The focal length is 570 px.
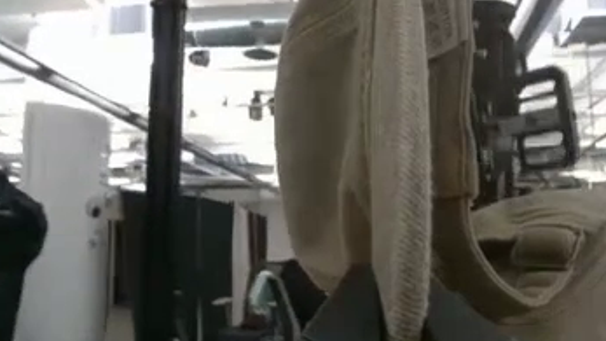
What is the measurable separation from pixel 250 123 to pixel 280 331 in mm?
2368

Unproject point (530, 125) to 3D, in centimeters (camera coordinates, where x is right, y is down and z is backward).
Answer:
(12.8, -2.6, -31.3)

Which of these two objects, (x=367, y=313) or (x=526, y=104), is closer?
(x=367, y=313)

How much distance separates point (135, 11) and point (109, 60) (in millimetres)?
455

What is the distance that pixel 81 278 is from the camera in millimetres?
4313

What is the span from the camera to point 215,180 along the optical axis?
5262 mm

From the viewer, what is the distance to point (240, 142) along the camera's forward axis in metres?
5.211

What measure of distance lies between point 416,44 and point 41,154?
14.845 ft

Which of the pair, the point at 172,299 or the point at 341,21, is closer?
the point at 341,21

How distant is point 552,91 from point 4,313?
75.8cm

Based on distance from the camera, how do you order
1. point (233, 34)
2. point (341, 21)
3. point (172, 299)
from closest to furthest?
point (341, 21)
point (172, 299)
point (233, 34)

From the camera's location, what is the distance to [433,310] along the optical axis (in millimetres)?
83

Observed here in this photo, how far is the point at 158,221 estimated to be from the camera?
28.36 inches

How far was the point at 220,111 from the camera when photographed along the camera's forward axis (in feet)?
16.963

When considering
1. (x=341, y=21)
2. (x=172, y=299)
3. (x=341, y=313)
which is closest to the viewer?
(x=341, y=313)

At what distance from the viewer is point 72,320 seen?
424.6 centimetres

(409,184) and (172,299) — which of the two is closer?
(409,184)

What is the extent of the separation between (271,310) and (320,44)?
3.460 meters

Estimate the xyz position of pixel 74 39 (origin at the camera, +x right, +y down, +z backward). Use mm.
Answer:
(-1634, -935, -4164)

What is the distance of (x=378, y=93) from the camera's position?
10.2 centimetres

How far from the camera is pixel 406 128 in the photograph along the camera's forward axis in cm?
9.2

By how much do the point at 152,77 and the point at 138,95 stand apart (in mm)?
4019

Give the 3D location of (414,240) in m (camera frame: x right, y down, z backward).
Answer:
(0.017, 0.011, -0.087)
